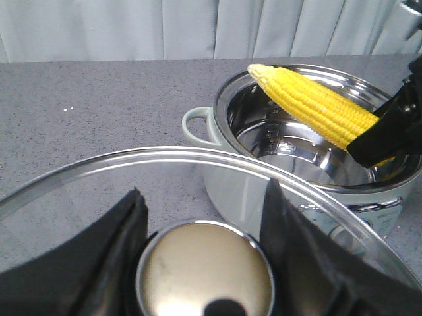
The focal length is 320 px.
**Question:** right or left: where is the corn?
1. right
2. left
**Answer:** 1

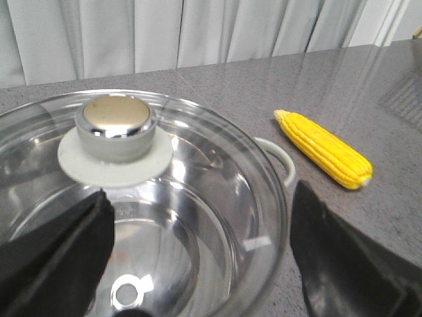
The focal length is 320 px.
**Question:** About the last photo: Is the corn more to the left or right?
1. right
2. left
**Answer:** 1

